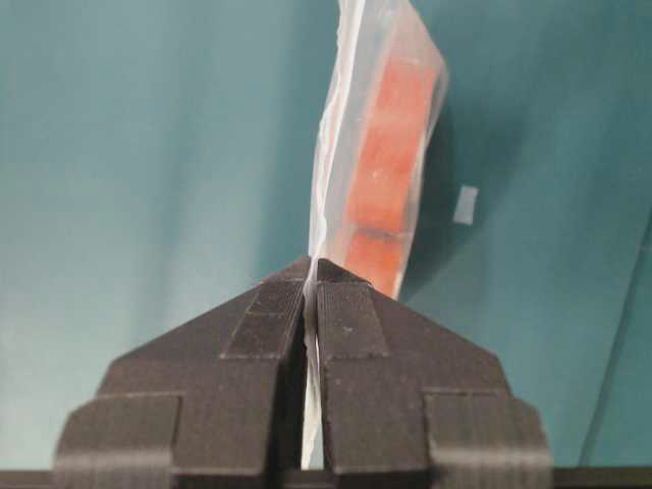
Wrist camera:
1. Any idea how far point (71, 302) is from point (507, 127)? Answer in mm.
Point (507, 127) lies at a distance from point (71, 302) of about 253 millimeters.
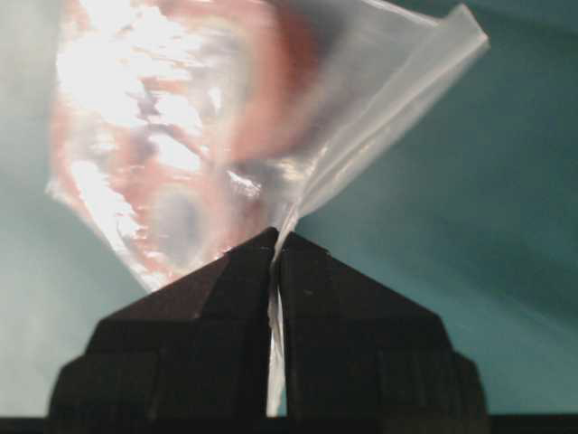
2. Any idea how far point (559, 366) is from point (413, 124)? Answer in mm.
Point (413, 124) lies at a distance from point (559, 366) of about 81 millimeters.
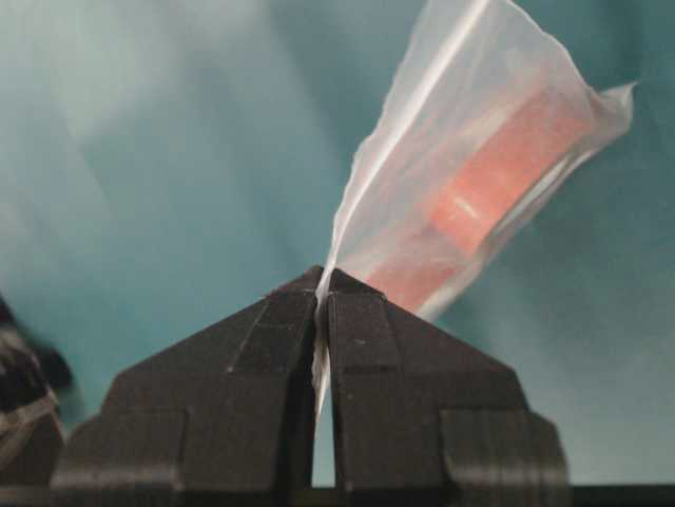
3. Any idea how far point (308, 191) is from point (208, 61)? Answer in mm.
Point (208, 61) lies at a distance from point (308, 191) of about 90 millimeters.
